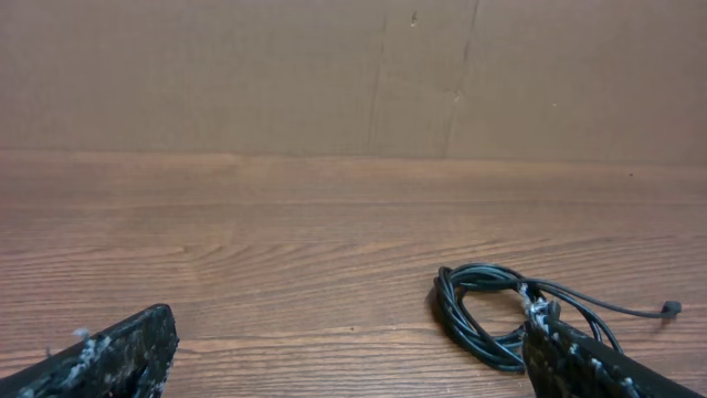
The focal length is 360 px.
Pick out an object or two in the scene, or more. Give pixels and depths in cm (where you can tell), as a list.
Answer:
- brown cardboard wall (354, 77): 57.1 cm
- cables (477, 310)

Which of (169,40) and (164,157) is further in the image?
(164,157)

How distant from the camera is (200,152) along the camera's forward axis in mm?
583

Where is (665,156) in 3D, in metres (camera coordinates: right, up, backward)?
(0.662, 0.092, -0.756)

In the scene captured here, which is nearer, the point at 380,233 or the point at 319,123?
the point at 380,233

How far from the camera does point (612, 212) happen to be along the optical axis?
53.6cm

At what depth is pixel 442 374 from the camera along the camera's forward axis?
277mm

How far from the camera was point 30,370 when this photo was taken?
60mm

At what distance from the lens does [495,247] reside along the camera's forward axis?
43.0 centimetres

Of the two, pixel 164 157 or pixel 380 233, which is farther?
pixel 164 157

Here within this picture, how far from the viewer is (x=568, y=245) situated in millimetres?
447

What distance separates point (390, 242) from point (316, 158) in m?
0.246

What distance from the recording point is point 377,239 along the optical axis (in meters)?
0.424

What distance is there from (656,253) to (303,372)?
0.464 metres

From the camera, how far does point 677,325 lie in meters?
0.344

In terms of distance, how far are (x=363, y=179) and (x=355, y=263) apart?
7.89 inches

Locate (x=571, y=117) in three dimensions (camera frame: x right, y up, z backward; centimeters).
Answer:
(41.1, 15.5, -67.4)

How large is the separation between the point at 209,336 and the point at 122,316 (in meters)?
0.077
